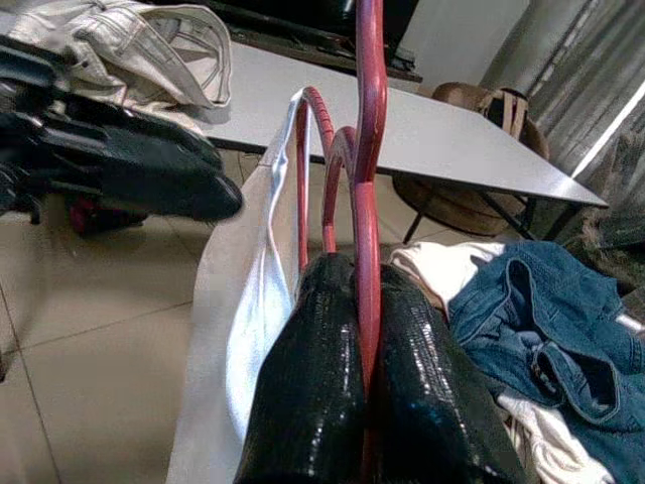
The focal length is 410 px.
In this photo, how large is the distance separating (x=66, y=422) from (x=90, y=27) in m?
0.847

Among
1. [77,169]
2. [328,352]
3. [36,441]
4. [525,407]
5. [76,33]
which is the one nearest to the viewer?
[328,352]

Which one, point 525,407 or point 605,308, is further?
point 605,308

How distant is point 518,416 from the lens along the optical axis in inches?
16.41

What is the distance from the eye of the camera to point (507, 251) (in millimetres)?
626

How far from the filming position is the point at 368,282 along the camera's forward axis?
7.0 centimetres

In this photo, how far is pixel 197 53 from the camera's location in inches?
28.84

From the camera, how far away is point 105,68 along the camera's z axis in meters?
0.597

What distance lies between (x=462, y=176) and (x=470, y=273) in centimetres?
51.6

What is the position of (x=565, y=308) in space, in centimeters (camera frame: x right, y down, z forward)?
(33.8, 9.7, 56.3)

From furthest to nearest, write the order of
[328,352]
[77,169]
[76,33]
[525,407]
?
[76,33] → [525,407] → [77,169] → [328,352]

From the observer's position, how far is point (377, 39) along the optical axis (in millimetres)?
67

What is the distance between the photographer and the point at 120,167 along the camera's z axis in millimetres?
148

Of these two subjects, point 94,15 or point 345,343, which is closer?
point 345,343

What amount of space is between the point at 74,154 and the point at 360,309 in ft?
0.410

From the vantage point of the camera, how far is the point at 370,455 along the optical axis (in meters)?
0.064

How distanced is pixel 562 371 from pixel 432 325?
438mm

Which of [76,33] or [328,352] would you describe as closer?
[328,352]

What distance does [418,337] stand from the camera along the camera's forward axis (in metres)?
0.064

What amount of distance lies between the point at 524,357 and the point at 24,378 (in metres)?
1.100

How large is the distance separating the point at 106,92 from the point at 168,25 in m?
0.170

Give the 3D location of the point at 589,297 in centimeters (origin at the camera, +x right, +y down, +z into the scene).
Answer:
(37.4, 8.4, 56.8)

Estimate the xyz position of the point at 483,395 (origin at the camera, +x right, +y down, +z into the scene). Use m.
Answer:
(0.024, 0.024, 0.061)
